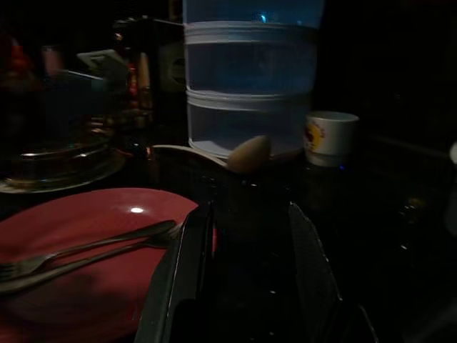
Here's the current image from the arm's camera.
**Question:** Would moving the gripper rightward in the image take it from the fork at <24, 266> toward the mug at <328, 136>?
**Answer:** Yes

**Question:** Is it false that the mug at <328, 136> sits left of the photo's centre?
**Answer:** Yes

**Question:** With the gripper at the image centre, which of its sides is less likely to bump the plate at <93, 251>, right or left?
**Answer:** Right

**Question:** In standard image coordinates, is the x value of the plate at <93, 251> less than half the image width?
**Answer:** Yes

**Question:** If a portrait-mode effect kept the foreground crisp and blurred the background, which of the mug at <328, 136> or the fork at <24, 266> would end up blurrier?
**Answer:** The mug

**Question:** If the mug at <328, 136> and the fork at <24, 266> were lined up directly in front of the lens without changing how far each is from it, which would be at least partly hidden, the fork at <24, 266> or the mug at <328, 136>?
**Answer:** The mug

